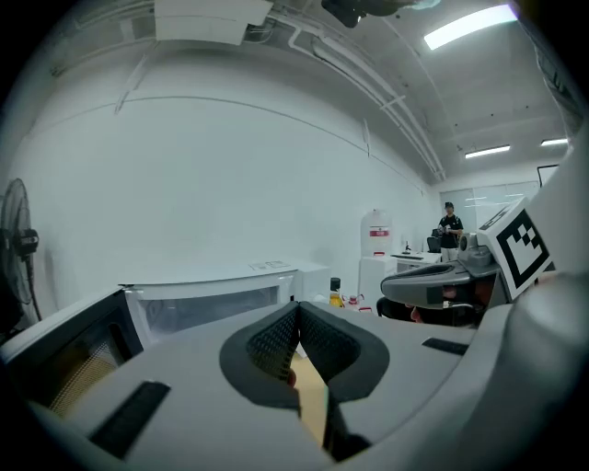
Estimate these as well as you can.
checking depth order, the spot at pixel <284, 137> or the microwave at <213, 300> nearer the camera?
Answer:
microwave at <213, 300>
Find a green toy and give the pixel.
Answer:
Green toy not found.
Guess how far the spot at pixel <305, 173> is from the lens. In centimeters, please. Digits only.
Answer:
107.7
